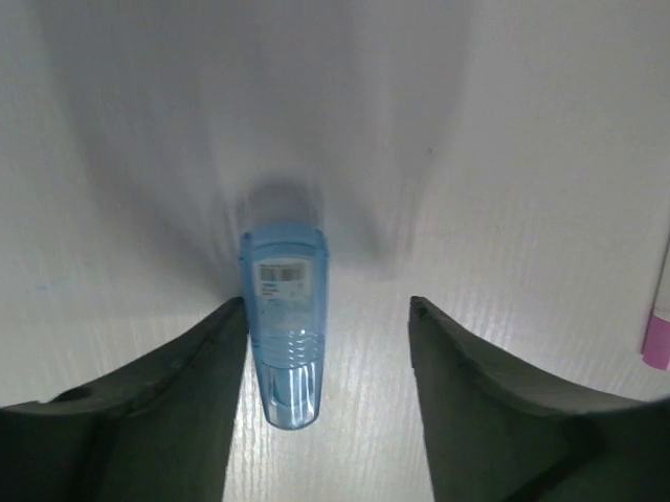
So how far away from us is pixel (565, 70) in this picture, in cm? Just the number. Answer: 13.6
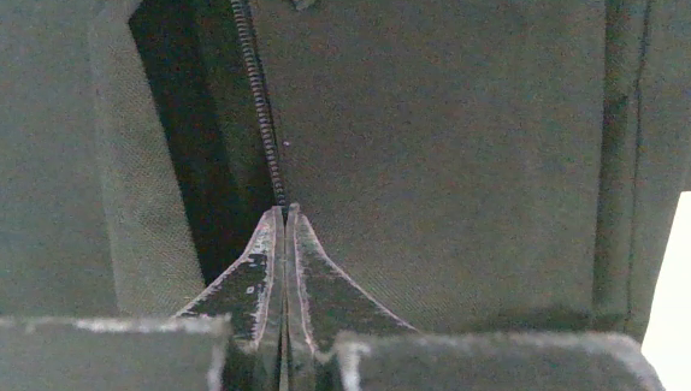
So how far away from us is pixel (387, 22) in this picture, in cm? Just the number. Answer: 22.3
